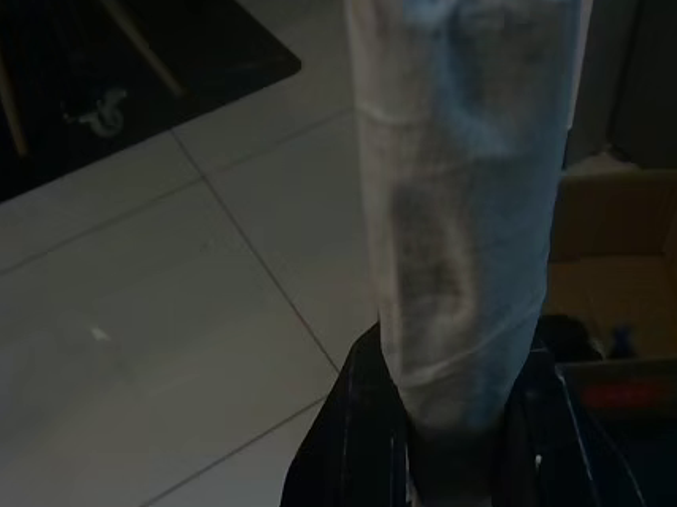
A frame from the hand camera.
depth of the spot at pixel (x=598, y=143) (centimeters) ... 102.6
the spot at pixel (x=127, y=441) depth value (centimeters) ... 86.0
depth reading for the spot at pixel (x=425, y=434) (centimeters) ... 7.5
